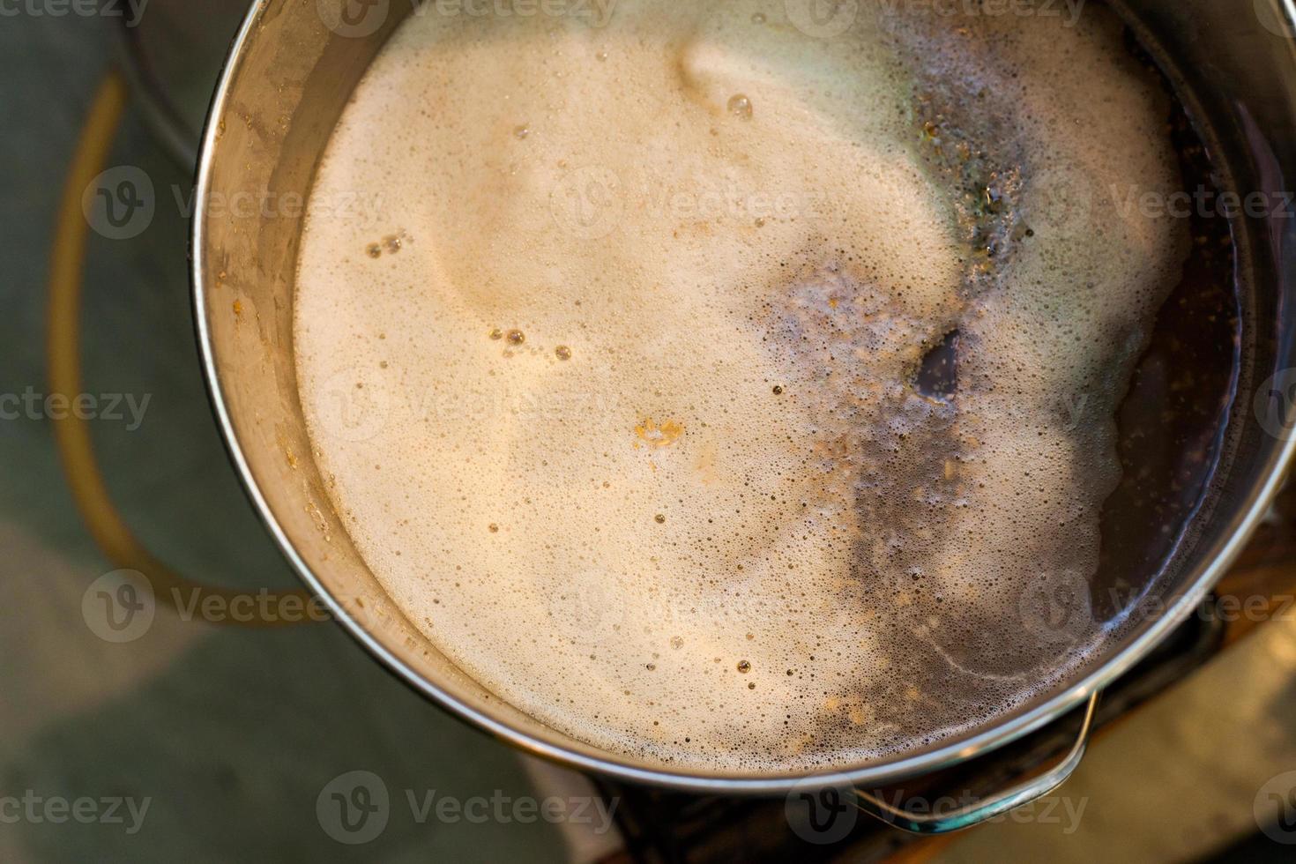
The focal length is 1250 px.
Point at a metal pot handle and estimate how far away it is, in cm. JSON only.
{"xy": [982, 805], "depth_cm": 47.7}
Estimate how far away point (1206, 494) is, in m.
0.46
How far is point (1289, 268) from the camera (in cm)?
45.6
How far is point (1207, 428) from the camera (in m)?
0.47
